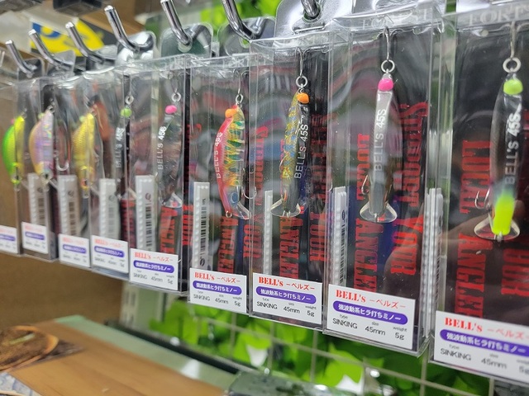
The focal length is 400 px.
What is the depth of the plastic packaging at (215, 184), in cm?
17.4
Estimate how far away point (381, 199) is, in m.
0.12
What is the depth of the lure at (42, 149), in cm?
23.6
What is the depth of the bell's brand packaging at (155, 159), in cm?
18.7
